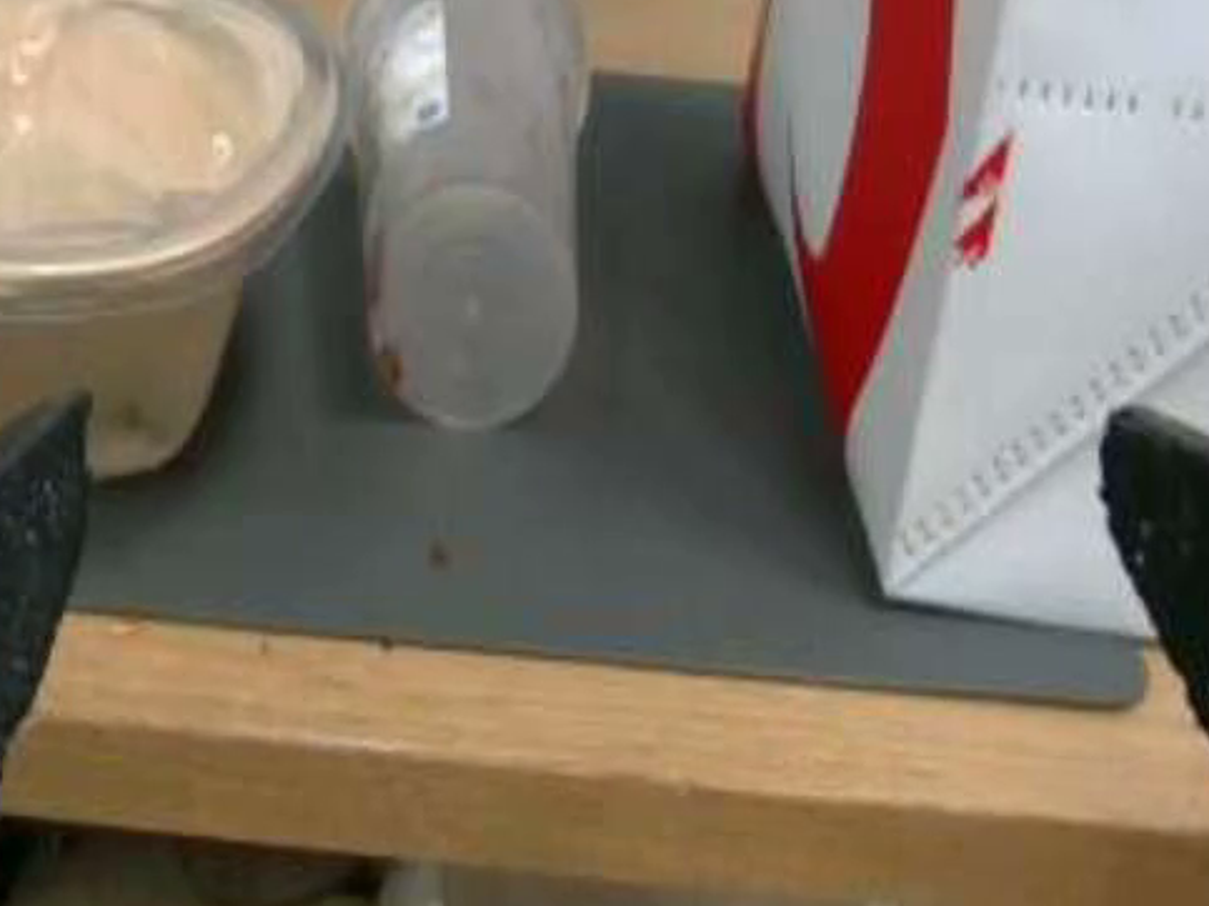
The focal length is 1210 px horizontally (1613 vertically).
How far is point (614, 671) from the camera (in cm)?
25.7
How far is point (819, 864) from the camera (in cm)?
23.2
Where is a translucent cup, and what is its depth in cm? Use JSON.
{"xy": [461, 46], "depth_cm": 37.0}
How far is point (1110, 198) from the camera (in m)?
0.245
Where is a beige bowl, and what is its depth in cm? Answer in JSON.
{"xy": [36, 166], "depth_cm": 38.2}
